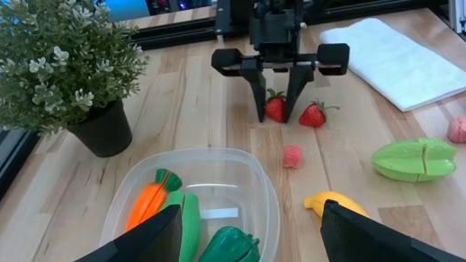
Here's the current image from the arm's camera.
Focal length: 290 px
The orange carrot at <145, 203> sideways from the fingers: how far?
[A] left: 9 centimetres
[B] right: 9 centimetres
A
